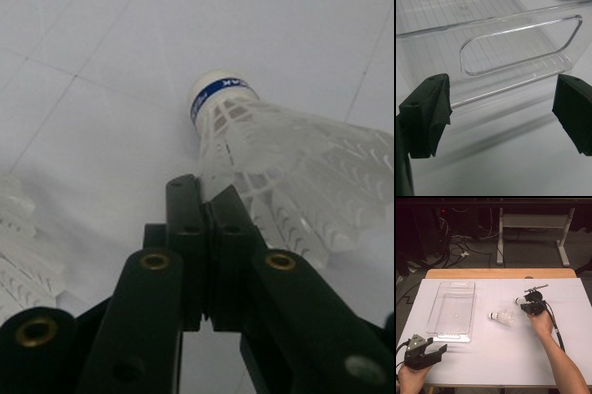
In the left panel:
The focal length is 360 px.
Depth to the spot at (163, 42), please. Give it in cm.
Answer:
17.2 centimeters
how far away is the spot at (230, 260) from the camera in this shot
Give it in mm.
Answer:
79 millimeters
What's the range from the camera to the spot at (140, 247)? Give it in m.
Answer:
0.136 meters
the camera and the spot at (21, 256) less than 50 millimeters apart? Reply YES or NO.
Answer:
NO
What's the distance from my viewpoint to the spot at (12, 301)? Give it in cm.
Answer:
12.9 centimeters
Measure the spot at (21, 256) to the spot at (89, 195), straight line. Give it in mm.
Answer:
35 millimeters
